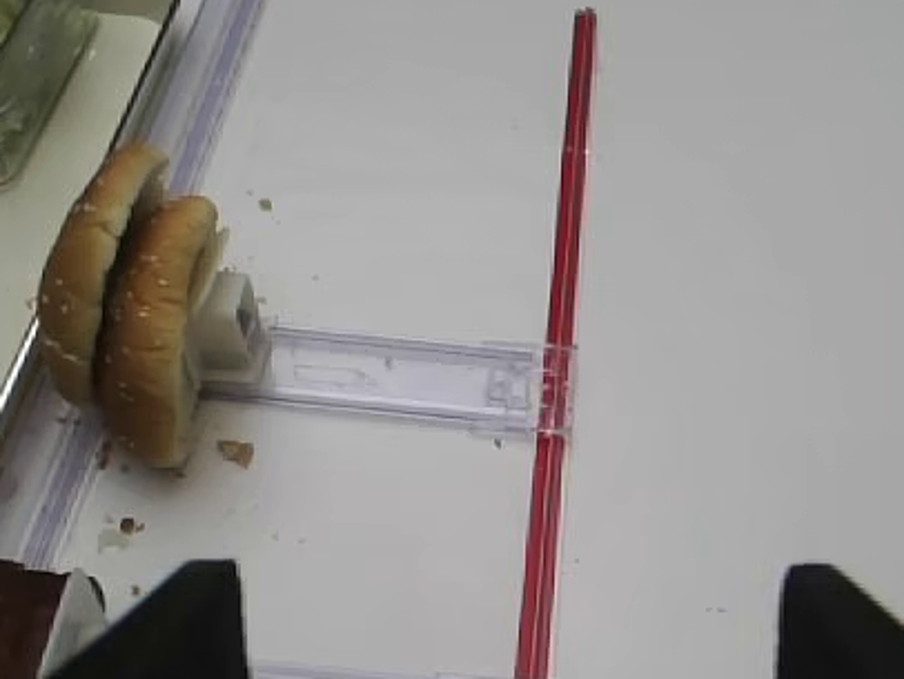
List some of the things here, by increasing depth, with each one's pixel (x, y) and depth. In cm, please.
1. brown bread bun: [79, 272]; 31.9 cm
2. brown bread bun: [148, 384]; 32.8 cm

